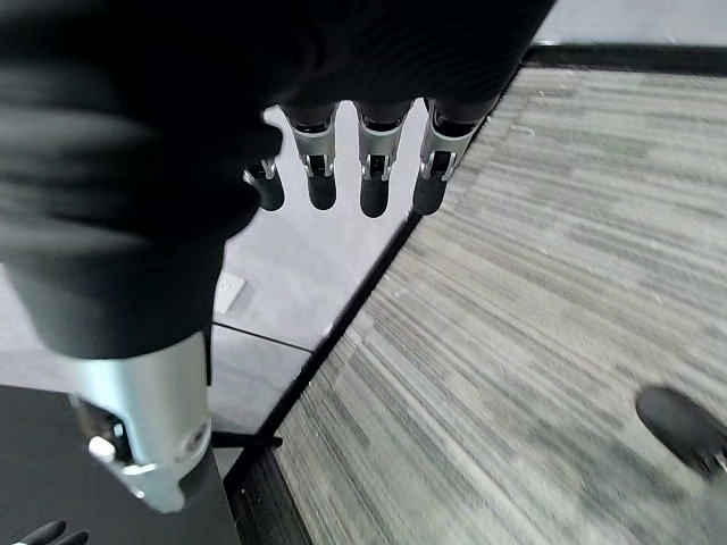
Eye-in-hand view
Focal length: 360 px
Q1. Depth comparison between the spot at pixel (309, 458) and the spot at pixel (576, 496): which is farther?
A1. the spot at pixel (309, 458)

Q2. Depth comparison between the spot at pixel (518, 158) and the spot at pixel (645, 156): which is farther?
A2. the spot at pixel (518, 158)

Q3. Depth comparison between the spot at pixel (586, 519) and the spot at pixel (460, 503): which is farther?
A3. the spot at pixel (460, 503)

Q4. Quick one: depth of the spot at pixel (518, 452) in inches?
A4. roughly 23.0 inches

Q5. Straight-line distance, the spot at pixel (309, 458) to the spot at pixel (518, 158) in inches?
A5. roughly 32.2 inches

